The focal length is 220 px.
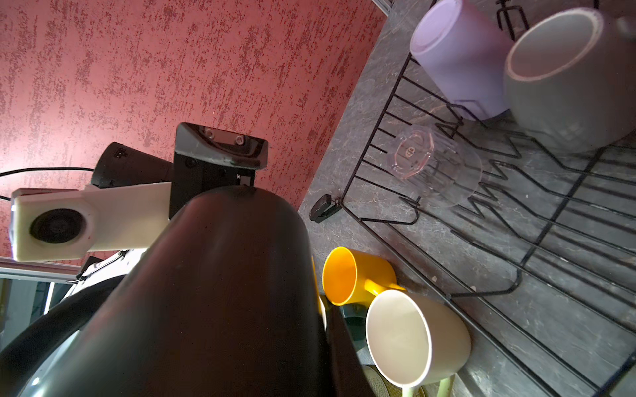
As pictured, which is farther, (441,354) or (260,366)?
(441,354)

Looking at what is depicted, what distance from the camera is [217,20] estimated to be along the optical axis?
1.765ft

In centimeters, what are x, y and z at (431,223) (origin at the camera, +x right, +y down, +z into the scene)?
(18.2, 4.2, 34.5)

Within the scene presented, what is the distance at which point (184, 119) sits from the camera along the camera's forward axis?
0.587 metres

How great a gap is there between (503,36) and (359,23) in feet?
1.730

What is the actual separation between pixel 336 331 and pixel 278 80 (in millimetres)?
666

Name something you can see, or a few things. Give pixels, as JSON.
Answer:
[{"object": "clear glass", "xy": [433, 164]}]

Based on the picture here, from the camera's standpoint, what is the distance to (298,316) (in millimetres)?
63

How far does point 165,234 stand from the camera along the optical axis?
7.9cm

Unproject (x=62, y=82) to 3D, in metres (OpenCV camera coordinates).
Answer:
(-0.546, -0.226, 0.482)

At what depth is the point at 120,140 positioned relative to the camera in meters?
0.554

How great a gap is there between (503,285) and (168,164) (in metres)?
0.388

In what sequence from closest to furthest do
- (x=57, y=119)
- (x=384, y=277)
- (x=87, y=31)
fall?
(x=384, y=277) → (x=87, y=31) → (x=57, y=119)

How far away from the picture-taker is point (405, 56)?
0.504m

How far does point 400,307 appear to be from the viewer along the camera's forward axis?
0.928ft

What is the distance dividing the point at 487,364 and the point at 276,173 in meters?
0.631

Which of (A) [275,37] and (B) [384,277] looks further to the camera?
(A) [275,37]

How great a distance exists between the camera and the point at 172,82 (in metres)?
0.551
